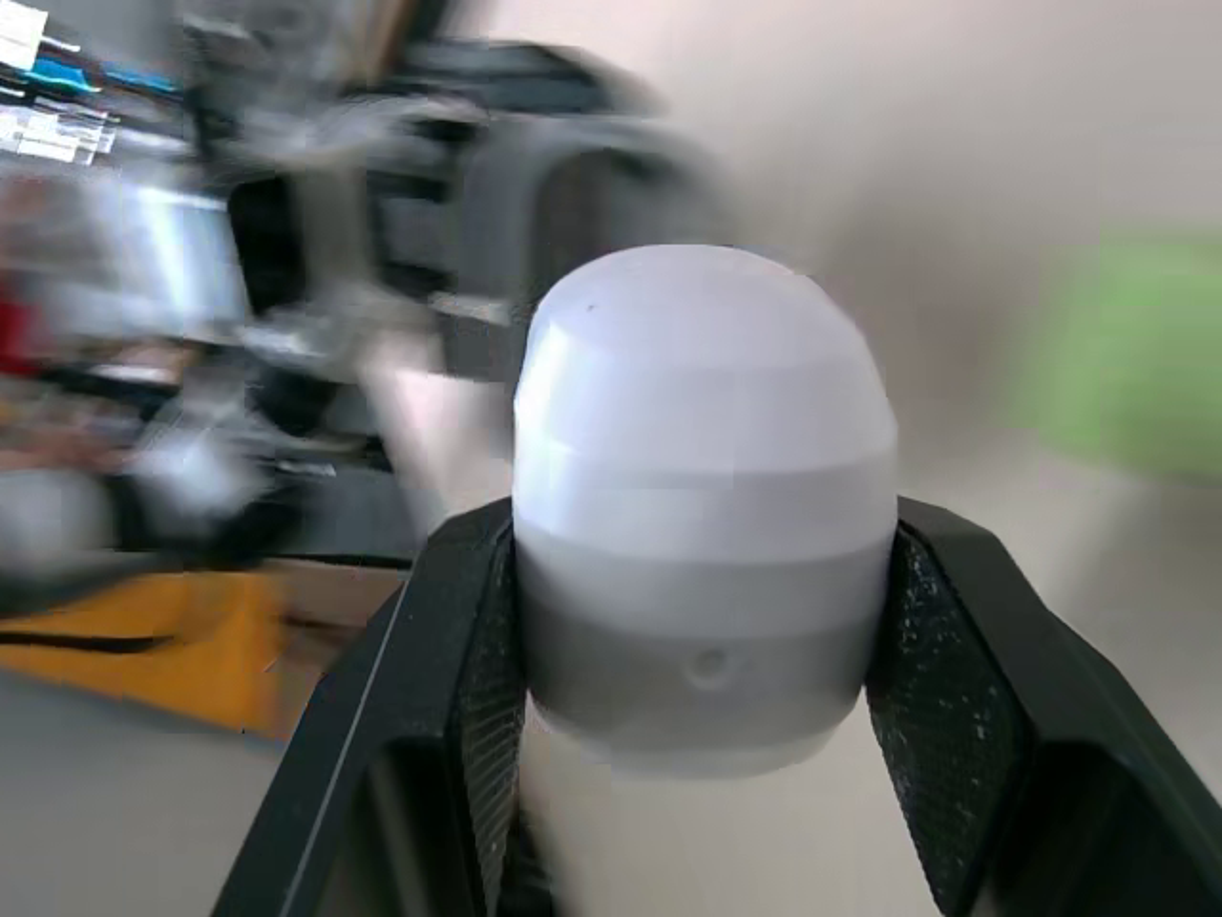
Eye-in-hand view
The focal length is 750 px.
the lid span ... 6.1 centimetres
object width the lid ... 4.0 centimetres
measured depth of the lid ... 7.0 centimetres
